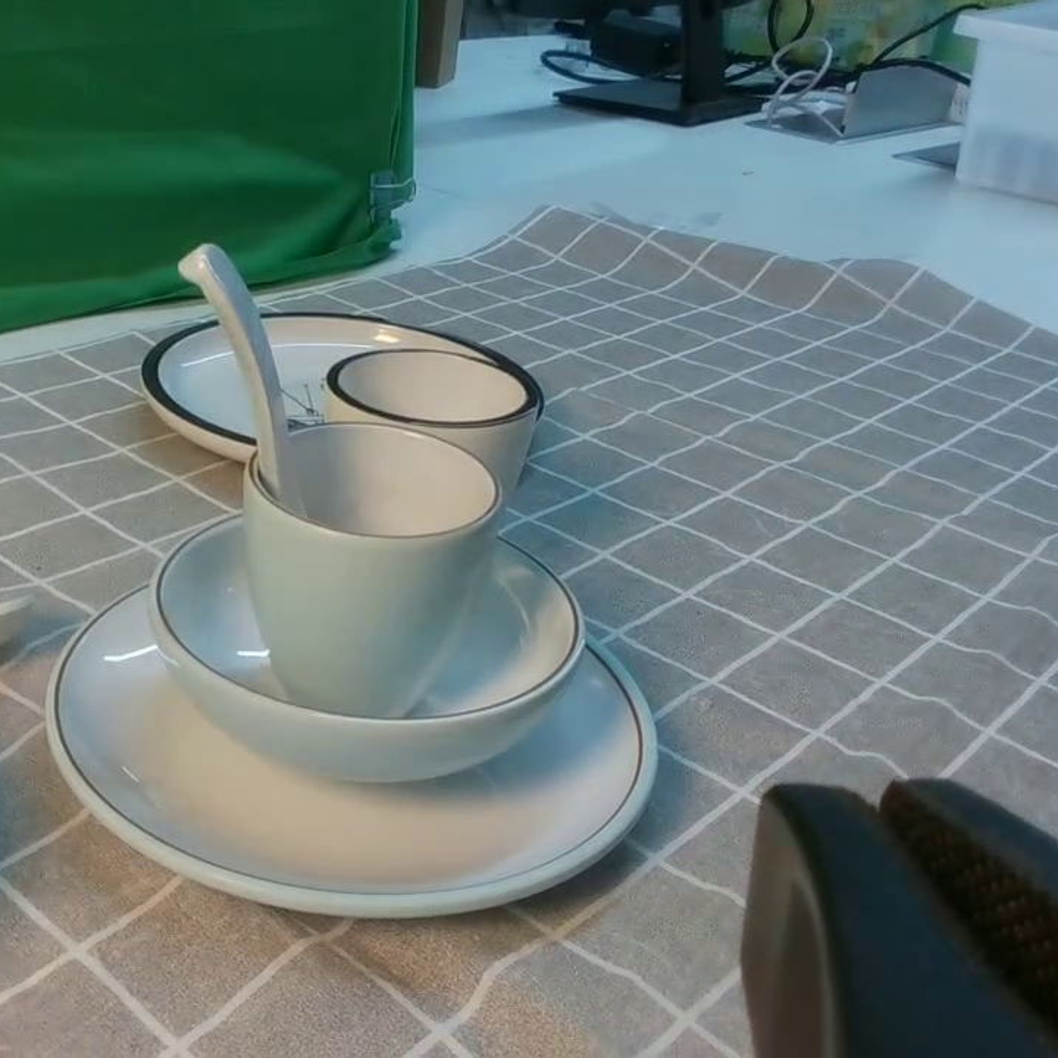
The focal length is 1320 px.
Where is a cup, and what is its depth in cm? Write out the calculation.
Pixel: (365, 570)
Endpoints: (246, 554), (481, 584)
Size in the image = √((481 - 246)² + (584 - 554)²) = 237 px
True size ≈ 6.6 cm
Depth = focal length × true size / size in the image = 1320 × 6.6 / 237 = 36.8 cm
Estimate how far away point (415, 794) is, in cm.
38.2
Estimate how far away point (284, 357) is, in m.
0.689
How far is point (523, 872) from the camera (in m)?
0.338
